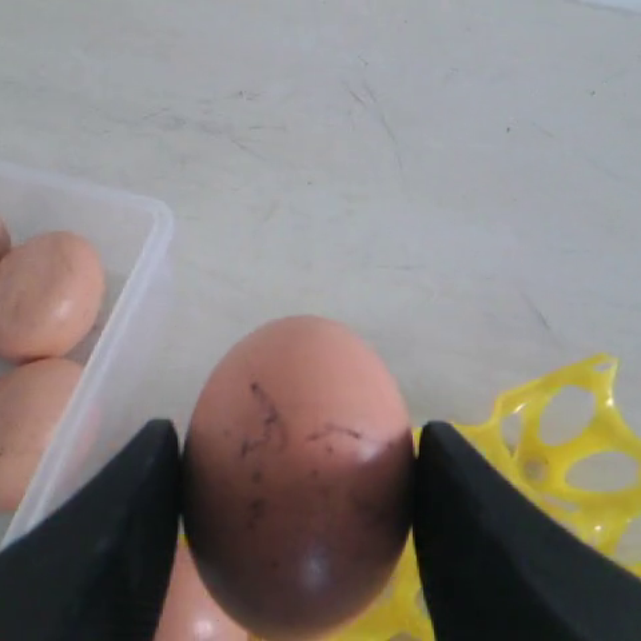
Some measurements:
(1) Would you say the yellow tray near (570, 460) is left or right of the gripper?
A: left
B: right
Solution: B
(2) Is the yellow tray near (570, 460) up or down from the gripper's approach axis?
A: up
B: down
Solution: B
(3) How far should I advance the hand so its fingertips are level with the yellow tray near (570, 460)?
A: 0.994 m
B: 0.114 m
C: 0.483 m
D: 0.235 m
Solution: B
